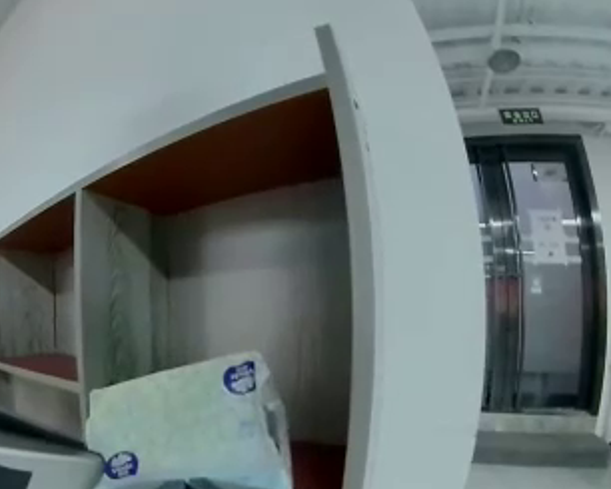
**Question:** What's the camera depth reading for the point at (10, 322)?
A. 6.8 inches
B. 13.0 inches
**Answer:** B. 13.0 inches

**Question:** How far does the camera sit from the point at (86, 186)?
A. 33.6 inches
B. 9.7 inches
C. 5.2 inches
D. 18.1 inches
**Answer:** B. 9.7 inches

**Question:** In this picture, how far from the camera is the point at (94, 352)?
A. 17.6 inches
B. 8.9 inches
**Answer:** B. 8.9 inches

